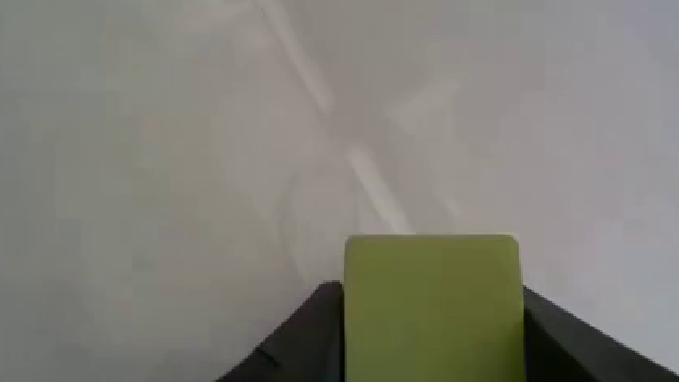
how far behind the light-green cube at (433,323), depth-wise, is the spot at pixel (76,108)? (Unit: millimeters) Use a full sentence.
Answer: The additional distance from the camera to the spot at pixel (76,108), beyond the light-green cube at (433,323), is 65 mm.
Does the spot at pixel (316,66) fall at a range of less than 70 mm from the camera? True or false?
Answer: false
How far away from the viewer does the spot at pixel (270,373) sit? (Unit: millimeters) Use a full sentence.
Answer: The spot at pixel (270,373) lies at roughly 67 mm from the camera.
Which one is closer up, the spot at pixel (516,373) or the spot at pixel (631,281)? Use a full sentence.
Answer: Depth-wise, of the spot at pixel (516,373) and the spot at pixel (631,281), the nearer is the spot at pixel (516,373).
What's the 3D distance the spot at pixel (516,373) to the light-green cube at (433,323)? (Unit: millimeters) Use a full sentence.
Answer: In the real scene, the spot at pixel (516,373) and the light-green cube at (433,323) are separated by 16 mm, point to point.
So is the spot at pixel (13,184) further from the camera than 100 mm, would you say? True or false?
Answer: true
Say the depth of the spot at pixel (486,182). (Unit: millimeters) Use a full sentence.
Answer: From the lens, the spot at pixel (486,182) is about 149 mm away.
